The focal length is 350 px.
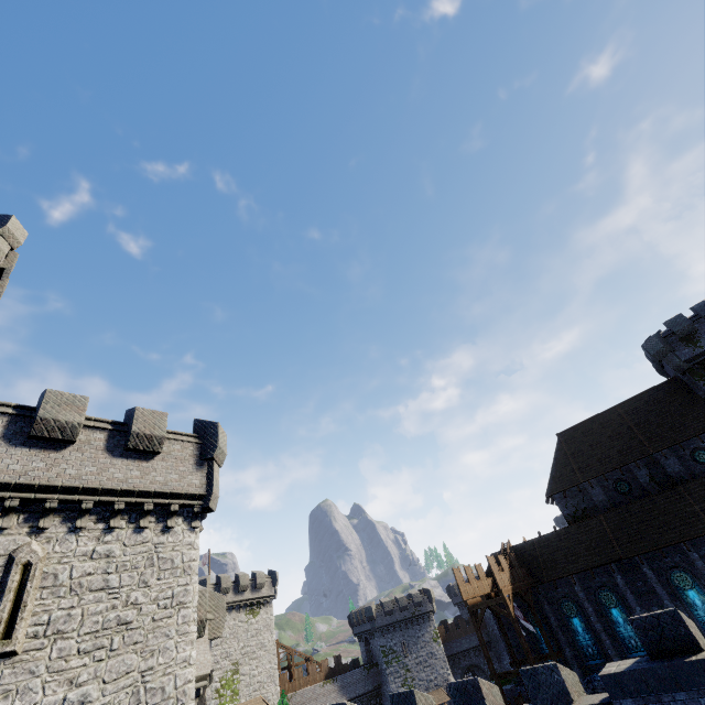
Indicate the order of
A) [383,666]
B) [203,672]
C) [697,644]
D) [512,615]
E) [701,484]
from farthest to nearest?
[383,666] > [701,484] > [512,615] > [203,672] > [697,644]

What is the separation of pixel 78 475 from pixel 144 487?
2.25m

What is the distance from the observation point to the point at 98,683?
1030cm

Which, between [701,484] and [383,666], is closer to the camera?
[701,484]

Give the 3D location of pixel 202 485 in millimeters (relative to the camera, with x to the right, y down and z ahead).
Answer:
(-6622, 5846, 15523)

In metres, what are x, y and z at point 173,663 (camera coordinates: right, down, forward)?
(-5.95, 10.35, 11.72)

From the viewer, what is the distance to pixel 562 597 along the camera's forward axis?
2811 cm

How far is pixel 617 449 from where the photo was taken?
31.5m

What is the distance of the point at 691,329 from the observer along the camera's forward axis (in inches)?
1168

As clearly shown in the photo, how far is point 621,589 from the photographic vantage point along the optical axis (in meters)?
25.7

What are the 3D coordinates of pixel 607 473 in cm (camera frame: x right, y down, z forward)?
(2253, 1066, 3114)

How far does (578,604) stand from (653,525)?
829 cm

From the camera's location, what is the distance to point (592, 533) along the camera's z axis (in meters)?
28.8

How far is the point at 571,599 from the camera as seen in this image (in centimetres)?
2777

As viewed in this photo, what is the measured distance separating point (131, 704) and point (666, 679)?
15089 mm

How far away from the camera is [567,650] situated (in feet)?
87.4

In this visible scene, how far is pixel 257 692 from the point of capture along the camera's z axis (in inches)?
1585

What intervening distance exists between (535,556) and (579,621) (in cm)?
490

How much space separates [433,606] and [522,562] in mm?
32227

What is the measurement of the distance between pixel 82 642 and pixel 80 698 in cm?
131

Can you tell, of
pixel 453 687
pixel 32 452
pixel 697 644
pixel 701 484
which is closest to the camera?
pixel 697 644

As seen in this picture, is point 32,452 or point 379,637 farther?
point 379,637

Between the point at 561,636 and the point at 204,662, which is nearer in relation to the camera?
the point at 204,662
